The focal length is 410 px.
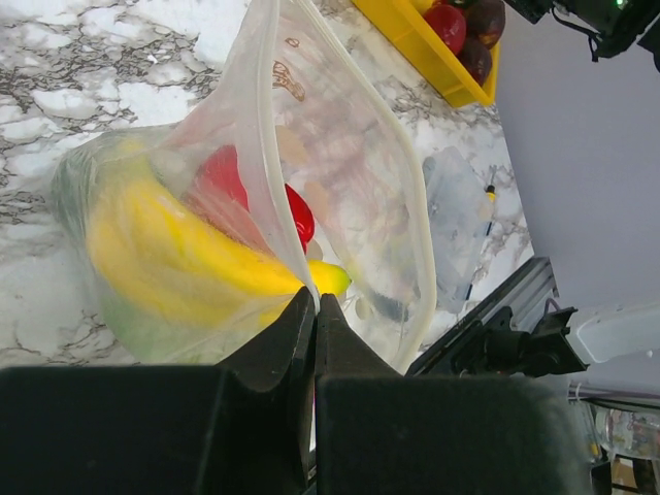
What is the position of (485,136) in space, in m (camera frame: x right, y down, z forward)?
(0.276, -0.210, 0.728)

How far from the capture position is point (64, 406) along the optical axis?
0.105 ft

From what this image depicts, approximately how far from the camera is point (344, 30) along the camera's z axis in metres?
0.509

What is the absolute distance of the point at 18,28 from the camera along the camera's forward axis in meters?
0.283

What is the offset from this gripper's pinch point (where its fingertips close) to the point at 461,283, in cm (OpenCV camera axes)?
(18.6, 2.4, 41.3)

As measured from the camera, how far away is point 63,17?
11.90 inches

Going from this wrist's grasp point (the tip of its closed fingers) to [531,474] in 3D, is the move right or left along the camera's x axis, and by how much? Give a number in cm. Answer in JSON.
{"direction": "right", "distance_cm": 2.1}

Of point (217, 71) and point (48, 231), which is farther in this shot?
point (217, 71)

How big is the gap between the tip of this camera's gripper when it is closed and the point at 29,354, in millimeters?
236

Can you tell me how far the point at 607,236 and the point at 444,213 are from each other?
400 millimetres

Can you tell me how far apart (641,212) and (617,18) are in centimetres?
47.6

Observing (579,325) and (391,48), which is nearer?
(579,325)

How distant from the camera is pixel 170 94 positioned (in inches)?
13.83

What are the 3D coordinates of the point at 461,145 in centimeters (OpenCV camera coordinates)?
(21.4, -17.7, 66.9)

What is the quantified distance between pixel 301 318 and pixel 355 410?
81 mm

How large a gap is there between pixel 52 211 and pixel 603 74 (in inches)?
31.81

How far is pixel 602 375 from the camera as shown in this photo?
2.735 feet

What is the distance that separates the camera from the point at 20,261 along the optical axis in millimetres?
270

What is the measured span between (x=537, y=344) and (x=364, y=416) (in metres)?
0.613

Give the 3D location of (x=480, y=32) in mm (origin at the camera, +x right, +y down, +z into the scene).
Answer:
(227, -339, 616)

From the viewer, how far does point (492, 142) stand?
744mm

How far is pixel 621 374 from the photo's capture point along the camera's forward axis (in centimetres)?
80.9

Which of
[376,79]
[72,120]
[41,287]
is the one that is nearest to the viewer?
[41,287]

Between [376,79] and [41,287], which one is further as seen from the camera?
[376,79]

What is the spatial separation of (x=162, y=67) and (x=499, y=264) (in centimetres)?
60.5

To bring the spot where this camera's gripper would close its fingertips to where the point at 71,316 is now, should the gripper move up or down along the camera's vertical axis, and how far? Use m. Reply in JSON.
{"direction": "down", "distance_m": 0.027}

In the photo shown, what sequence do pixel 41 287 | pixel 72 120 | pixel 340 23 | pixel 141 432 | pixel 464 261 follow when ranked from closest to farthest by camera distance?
pixel 141 432 < pixel 41 287 < pixel 72 120 < pixel 340 23 < pixel 464 261
